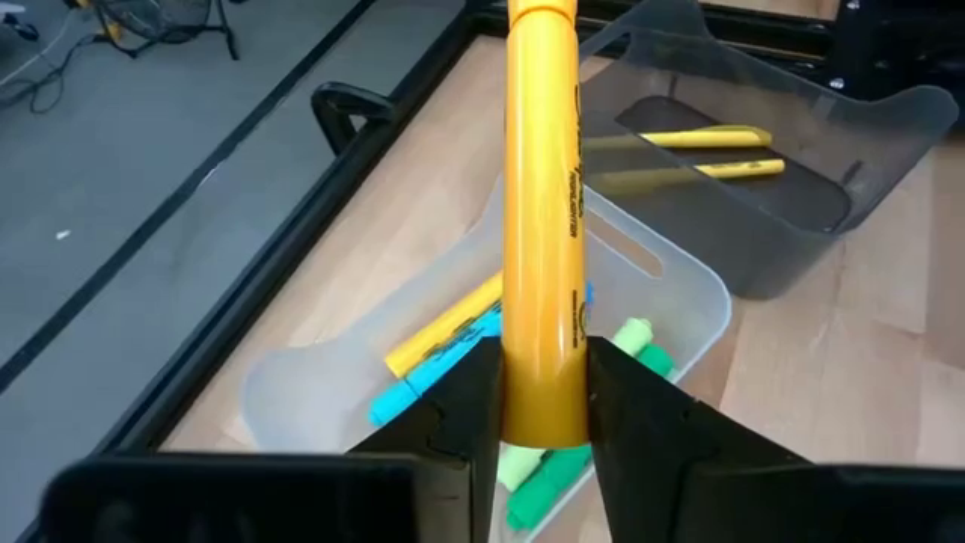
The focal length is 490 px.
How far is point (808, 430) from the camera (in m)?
0.255
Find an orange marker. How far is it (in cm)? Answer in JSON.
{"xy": [545, 180], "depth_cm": 11.0}
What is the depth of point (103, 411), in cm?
122.4
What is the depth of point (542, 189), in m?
0.110
